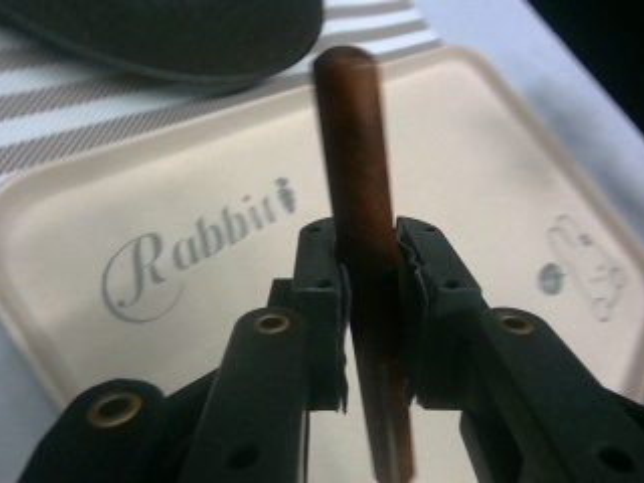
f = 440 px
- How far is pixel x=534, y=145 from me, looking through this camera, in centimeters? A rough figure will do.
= 36
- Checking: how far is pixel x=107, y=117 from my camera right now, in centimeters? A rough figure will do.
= 19
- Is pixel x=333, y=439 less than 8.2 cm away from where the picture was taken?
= No
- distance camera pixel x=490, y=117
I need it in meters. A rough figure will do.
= 0.35
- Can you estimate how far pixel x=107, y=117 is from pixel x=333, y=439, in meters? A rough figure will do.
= 0.17
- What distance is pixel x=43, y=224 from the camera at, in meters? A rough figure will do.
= 0.16
